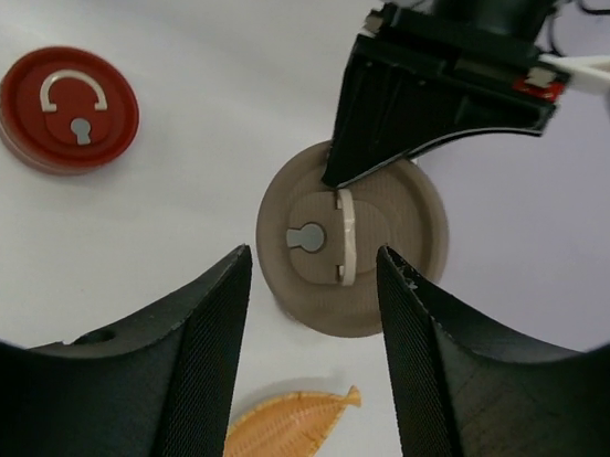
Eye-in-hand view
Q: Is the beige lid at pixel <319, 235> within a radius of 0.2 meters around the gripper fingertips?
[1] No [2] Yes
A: [2]
